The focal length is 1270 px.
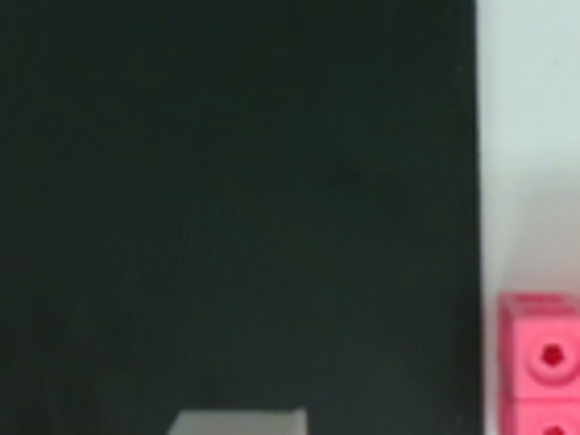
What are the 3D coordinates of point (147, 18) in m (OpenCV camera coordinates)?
(-0.034, -0.047, 0.299)

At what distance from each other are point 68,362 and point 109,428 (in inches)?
0.74

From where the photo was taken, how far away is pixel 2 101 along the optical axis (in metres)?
0.304

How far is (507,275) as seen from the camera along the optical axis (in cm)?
30.4

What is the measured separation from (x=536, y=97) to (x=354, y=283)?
0.204 ft

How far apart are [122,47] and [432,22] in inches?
2.90

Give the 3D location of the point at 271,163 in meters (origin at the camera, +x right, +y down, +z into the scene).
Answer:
(-0.004, -0.013, 0.301)

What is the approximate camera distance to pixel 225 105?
0.300m

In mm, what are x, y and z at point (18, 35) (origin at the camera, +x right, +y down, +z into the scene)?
(-64, -43, 302)

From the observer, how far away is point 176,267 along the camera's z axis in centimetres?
30.6

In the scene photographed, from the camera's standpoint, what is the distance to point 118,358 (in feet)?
1.017

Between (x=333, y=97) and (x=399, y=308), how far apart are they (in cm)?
5.3

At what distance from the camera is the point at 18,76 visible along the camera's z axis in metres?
0.303

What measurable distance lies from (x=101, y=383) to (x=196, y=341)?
25 millimetres

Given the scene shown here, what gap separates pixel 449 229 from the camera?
30.1 cm

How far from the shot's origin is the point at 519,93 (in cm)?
29.9

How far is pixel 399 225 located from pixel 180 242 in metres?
0.052

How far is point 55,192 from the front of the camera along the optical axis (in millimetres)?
306
